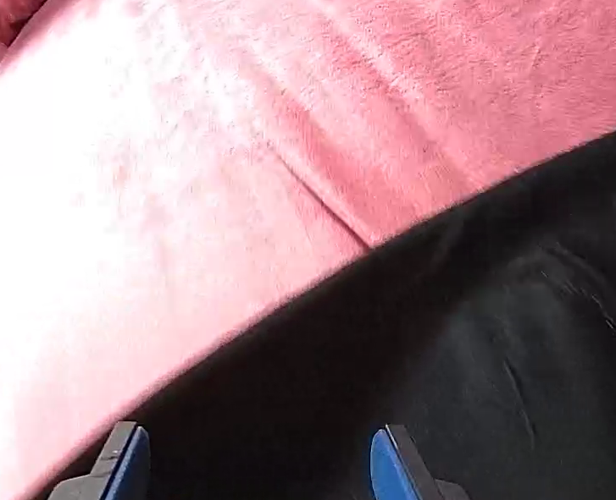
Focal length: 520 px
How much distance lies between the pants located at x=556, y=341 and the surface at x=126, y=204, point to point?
About 0.255 m.
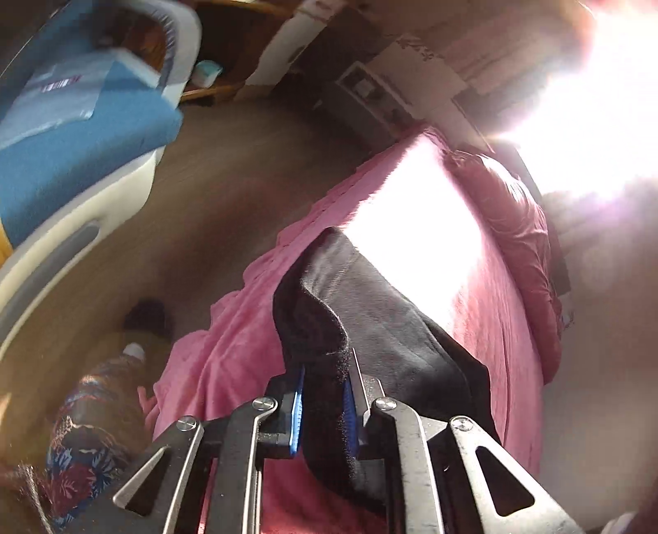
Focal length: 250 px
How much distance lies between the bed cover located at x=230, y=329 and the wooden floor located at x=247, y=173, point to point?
About 0.807 m.
